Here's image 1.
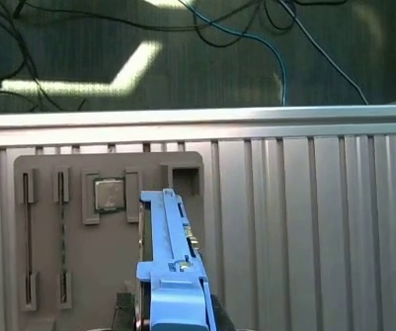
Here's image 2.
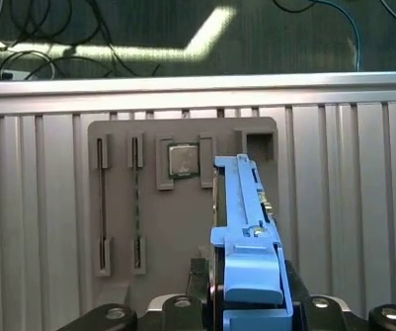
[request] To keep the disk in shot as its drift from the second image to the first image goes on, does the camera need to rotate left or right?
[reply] Left.
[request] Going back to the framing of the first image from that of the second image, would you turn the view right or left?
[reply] Right.
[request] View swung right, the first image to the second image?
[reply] No.
